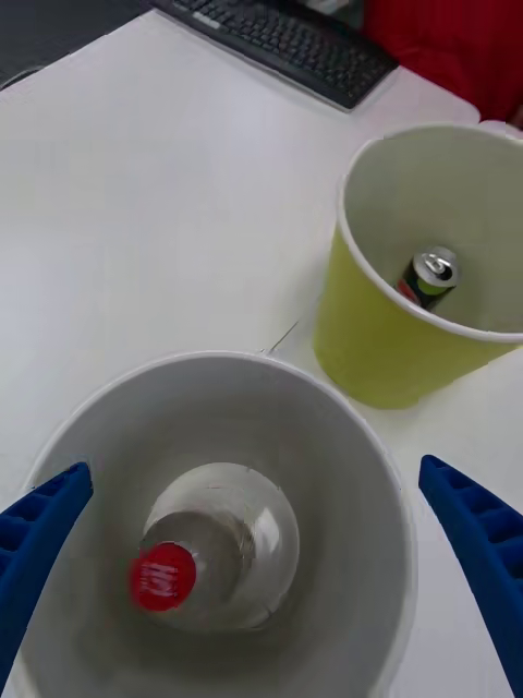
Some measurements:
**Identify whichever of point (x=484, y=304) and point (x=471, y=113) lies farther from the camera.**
Point (x=471, y=113)

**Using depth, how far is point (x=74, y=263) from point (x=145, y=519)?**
32.8 centimetres

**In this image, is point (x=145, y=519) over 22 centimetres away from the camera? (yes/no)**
Yes

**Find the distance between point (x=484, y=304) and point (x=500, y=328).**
4.0 centimetres

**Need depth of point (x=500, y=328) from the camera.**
39.8 centimetres

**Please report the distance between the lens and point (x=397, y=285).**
49.9 centimetres

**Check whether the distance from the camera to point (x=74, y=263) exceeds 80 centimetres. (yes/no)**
No

